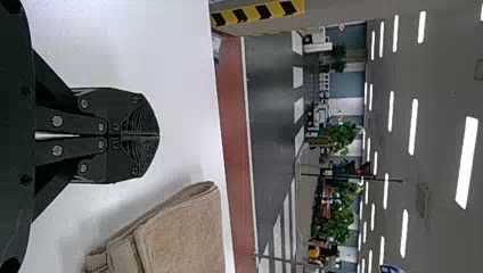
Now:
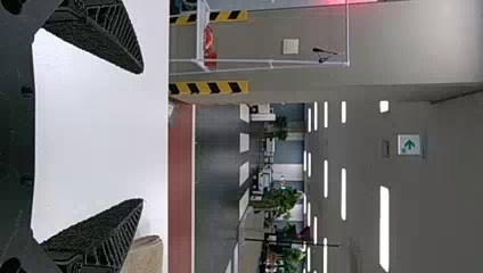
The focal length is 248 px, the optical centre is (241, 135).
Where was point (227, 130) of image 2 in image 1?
[279, 64]
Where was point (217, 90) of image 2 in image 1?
[267, 14]
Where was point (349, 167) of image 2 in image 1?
[423, 97]
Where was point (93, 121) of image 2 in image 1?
[93, 21]
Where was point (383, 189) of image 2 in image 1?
[470, 120]
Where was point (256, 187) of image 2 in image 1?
[312, 123]
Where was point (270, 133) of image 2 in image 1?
[326, 66]
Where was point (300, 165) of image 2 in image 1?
[359, 99]
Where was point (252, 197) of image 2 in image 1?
[307, 133]
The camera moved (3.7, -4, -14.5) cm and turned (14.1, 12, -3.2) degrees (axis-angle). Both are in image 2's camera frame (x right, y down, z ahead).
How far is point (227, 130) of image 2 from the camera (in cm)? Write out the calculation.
In image 1: (279, 64)
Lens distortion: small
Corrected for the turn = (279, 64) rotated by (-14.1, -12, 3.2) degrees = (228, 128)
Disparity in y = 128 - 130 = -2 px, too small to triangulate
Depth by eye ≈ 523.9 cm
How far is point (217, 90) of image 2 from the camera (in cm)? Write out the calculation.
In image 1: (267, 14)
Lens distortion: small
Corrected for the turn = (267, 14) rotated by (-14.1, -12, 3.2) degrees = (219, 83)
Disparity in y = 83 - 90 = -7 px, too small to triangulate
Depth by eye ≈ 218.2 cm
